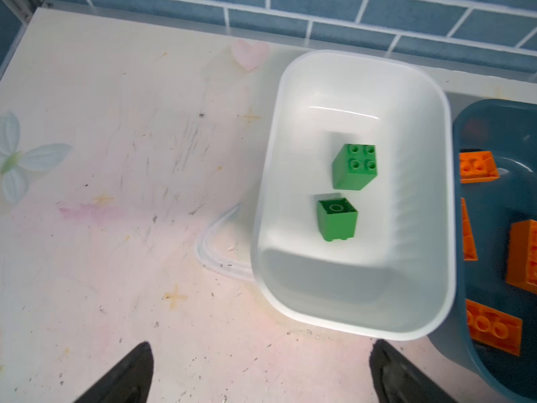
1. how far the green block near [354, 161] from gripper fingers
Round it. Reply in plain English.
From the fingertips, the distance to the green block near [354, 161] comes to 8 inches.
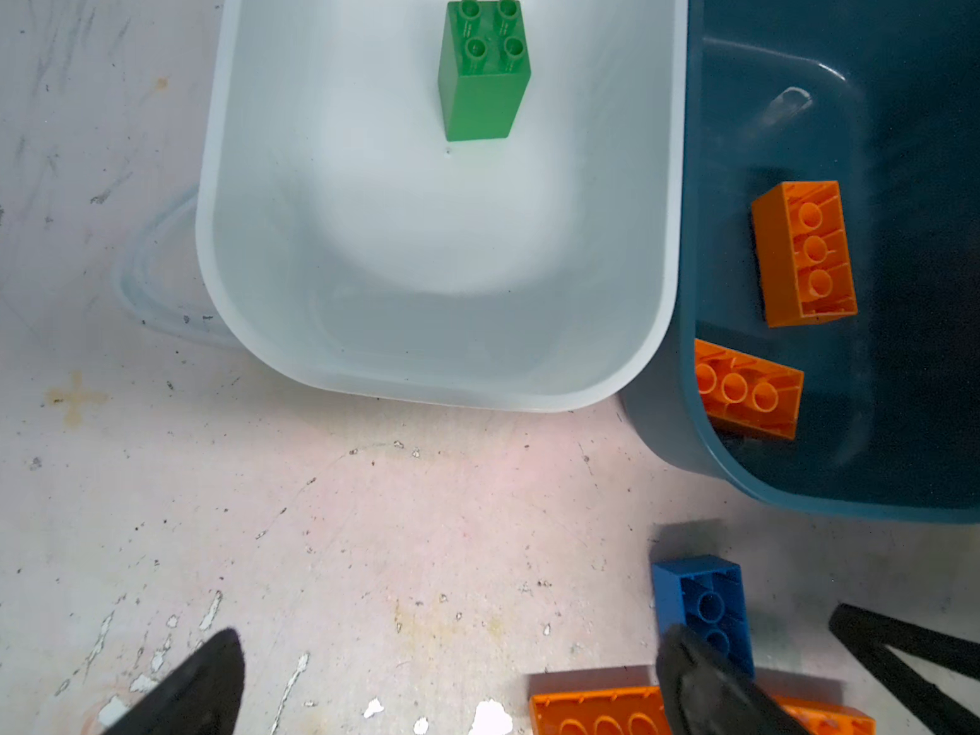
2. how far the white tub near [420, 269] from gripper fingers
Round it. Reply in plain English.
From the fingertips, the distance to the white tub comes to 6 inches.
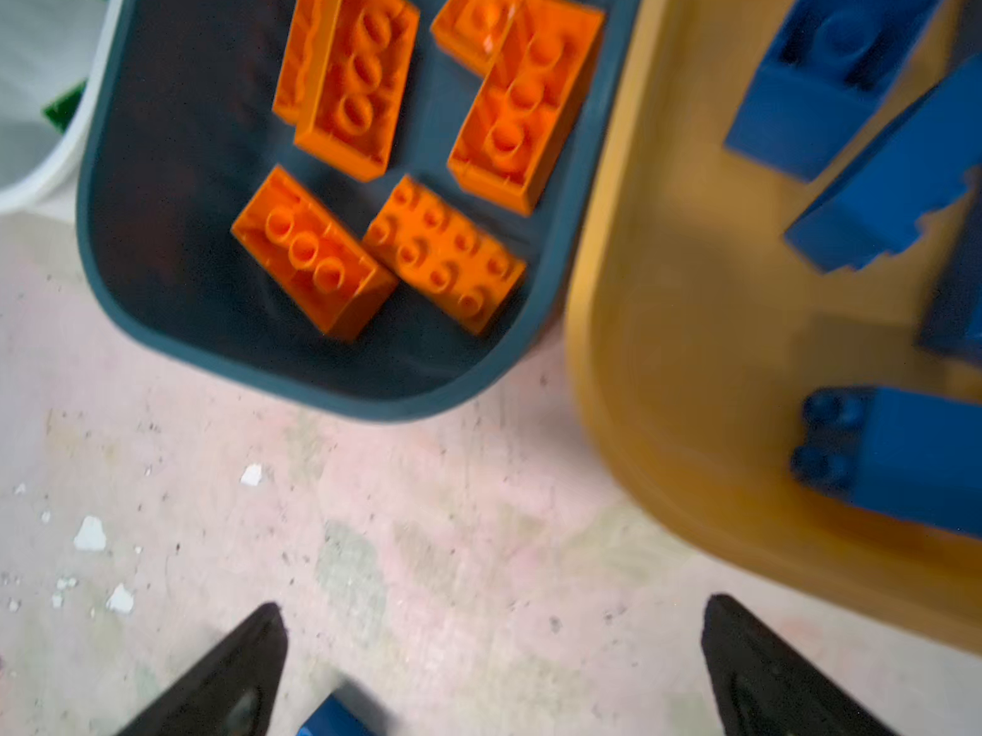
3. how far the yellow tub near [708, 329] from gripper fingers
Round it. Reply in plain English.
From the fingertips, the distance to the yellow tub comes to 5 inches.
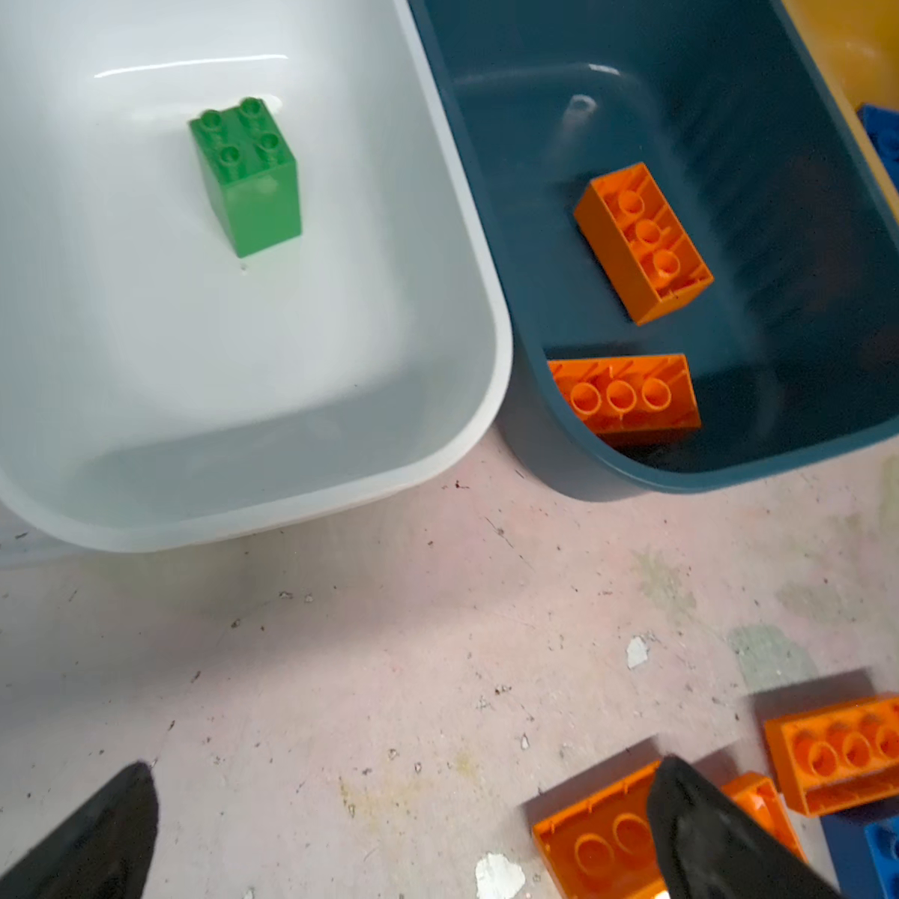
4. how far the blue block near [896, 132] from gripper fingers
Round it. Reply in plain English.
From the fingertips, the distance to the blue block near [896, 132] comes to 14 inches.
